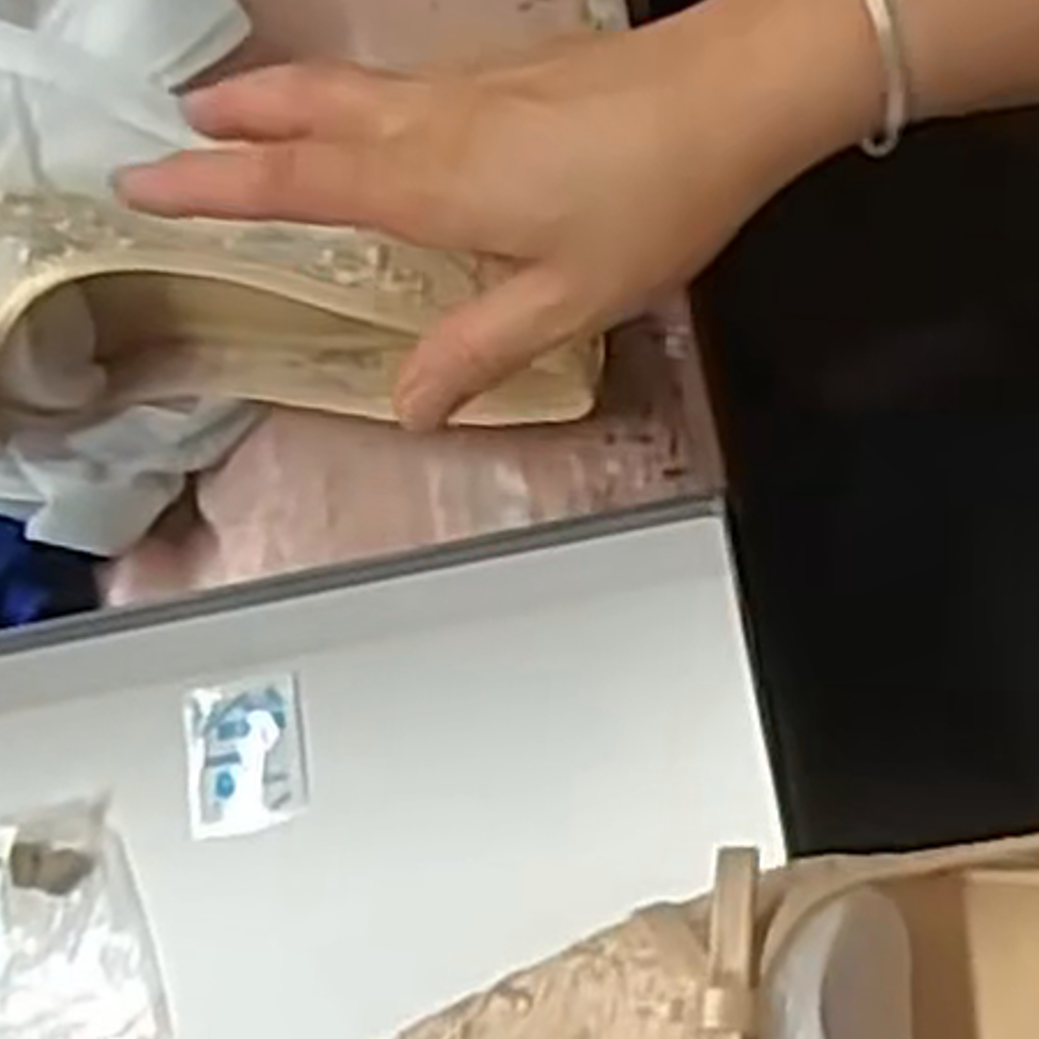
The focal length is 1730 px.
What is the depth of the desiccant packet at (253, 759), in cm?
52.9
